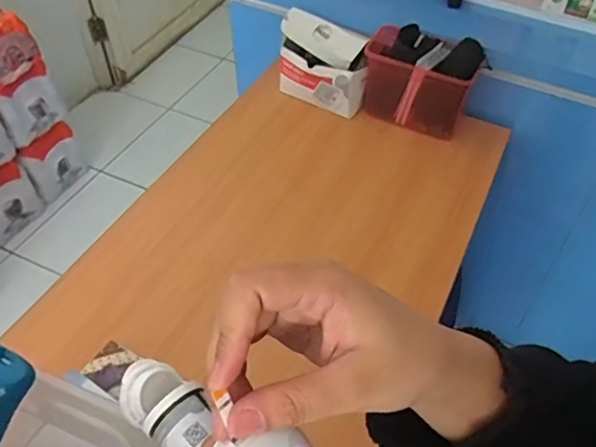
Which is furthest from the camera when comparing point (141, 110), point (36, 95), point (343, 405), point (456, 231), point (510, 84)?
point (141, 110)

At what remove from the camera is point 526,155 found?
1095mm

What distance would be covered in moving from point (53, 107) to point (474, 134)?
4.423 ft

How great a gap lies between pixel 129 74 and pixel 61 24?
0.312m

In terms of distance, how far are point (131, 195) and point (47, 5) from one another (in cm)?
73.3

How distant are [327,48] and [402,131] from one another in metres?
0.202

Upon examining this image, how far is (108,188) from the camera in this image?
197.1cm

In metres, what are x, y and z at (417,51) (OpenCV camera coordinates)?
(0.206, -0.294, 0.936)

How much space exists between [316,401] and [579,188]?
1.077 meters

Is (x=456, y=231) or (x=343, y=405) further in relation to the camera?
(x=456, y=231)

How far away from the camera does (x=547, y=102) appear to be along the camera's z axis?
3.169 feet

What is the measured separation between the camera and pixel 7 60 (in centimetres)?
157.8

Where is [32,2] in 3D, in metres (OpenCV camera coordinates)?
(-0.901, -0.757, 1.992)

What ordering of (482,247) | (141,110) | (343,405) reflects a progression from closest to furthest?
(343,405)
(482,247)
(141,110)

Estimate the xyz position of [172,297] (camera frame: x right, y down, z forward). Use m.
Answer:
(-0.175, 0.105, 0.817)

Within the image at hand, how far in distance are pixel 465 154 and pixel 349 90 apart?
0.241 meters

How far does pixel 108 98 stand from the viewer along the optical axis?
2.287m

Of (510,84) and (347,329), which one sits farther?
(510,84)

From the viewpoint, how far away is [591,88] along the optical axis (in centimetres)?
91.6

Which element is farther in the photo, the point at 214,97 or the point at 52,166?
the point at 214,97

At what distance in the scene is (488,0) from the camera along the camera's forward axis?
40.95 inches

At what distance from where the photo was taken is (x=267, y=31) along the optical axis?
1148mm

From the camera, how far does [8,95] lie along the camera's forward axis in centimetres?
164.1
